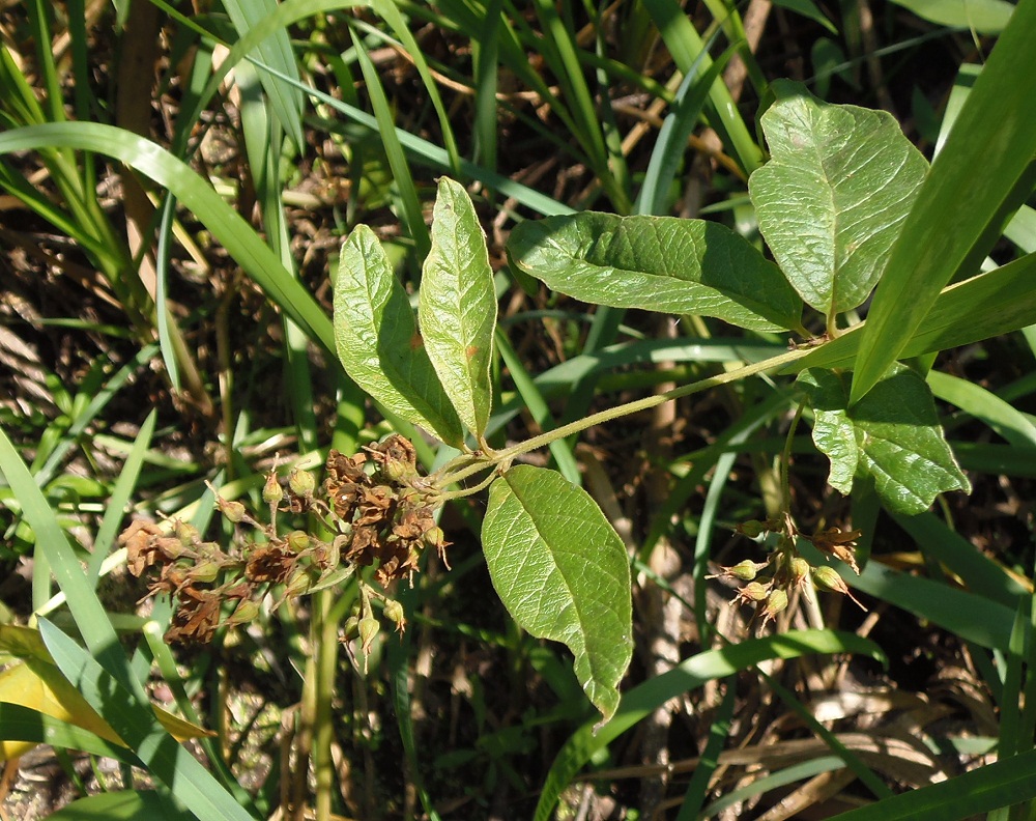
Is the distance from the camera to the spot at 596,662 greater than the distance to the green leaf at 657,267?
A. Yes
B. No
B.
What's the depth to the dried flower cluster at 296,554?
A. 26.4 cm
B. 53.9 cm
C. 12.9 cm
A.
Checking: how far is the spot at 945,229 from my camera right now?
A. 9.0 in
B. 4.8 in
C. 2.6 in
A.
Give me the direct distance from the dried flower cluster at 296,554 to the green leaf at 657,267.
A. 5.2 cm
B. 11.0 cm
B.
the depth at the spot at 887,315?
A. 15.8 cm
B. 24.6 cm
B.
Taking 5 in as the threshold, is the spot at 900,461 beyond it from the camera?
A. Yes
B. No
A.
